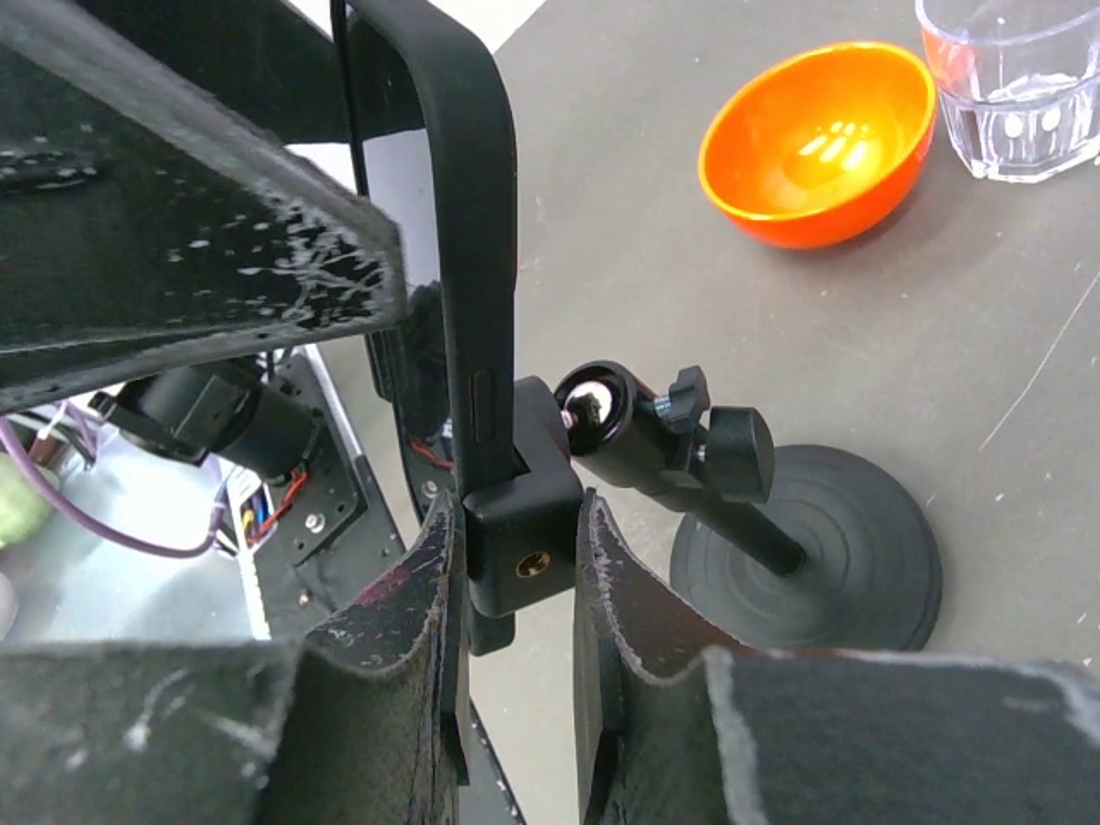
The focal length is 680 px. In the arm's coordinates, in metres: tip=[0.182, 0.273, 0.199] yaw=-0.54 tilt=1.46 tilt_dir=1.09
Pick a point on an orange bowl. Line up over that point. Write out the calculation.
Orange bowl: pixel (815, 150)
Going straight down, the gripper lands at: (533, 509)
Offset right in the picture ≈ 0.084 m
Offset up in the picture ≈ 0.249 m
Picture right, in the arm's axes = (cos(yaw), sin(yaw)) = (cos(-0.54), sin(-0.54)) = (0.858, -0.514)
Picture up, in the arm's axes = (-sin(yaw), cos(yaw)) = (0.514, 0.858)
Move = offset right · picture right + offset up · picture up = 0.084 · (0.858, -0.514) + 0.249 · (0.514, 0.858) = (0.200, 0.170) m
Goal = tip + move = (0.182, 0.273) + (0.200, 0.170) = (0.382, 0.443) m
Distance to move = √(0.200² + 0.170²) = 0.262 m
Lined up before moving (within 0.02 m)? 0.262 ≥ 0.02, so no
